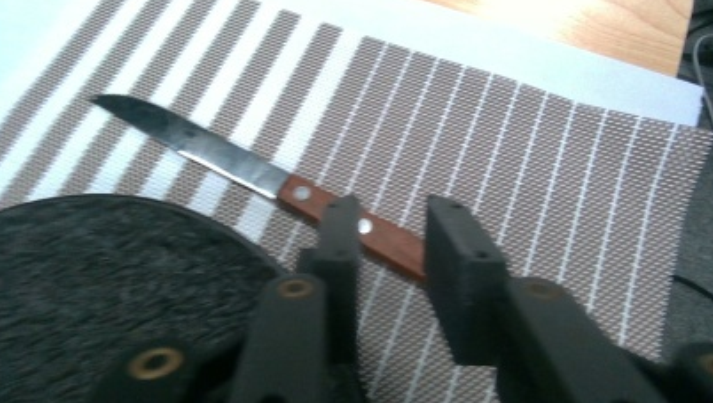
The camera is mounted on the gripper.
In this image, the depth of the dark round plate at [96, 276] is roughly 0.137 m.
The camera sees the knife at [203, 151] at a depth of 0.167 m.
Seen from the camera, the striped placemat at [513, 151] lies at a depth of 0.163 m.
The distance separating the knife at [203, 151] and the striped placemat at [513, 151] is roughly 0.133 m.
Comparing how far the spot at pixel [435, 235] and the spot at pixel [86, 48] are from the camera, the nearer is the spot at pixel [435, 235].
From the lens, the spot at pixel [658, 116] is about 0.165 m away.
